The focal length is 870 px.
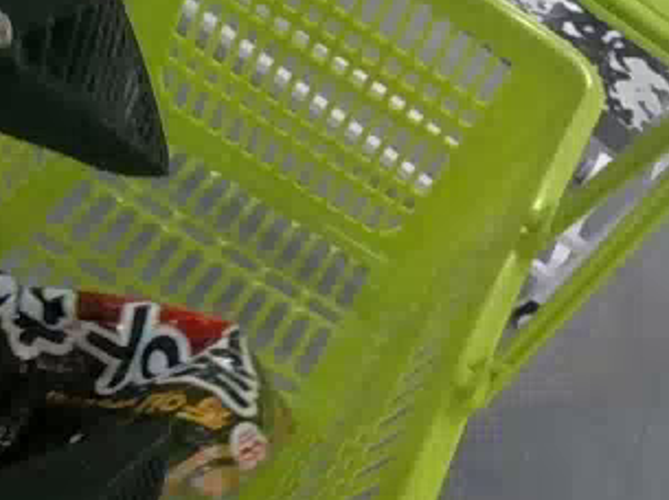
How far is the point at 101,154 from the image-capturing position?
0.535ft

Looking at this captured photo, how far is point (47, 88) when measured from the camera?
138 millimetres

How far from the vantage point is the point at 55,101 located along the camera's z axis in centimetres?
14.2

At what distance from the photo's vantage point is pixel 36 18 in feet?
0.44

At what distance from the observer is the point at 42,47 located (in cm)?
13.7
